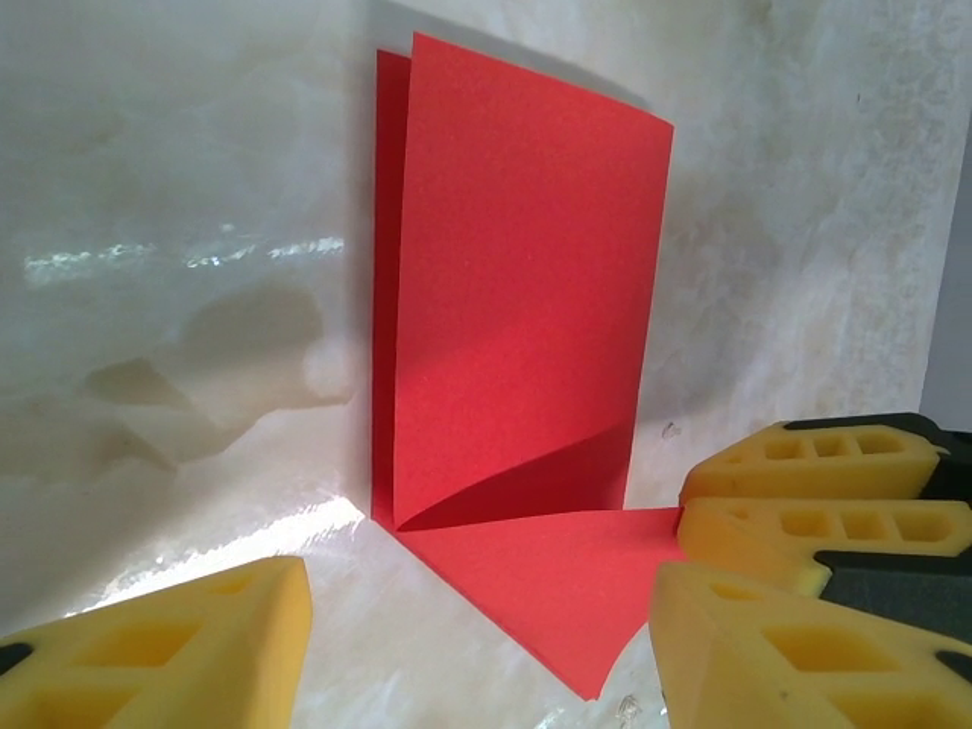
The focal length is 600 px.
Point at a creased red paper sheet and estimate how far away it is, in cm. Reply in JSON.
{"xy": [521, 181], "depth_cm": 14.0}
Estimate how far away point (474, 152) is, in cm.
13.0
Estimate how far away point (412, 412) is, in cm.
13.3
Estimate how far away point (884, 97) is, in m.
0.32
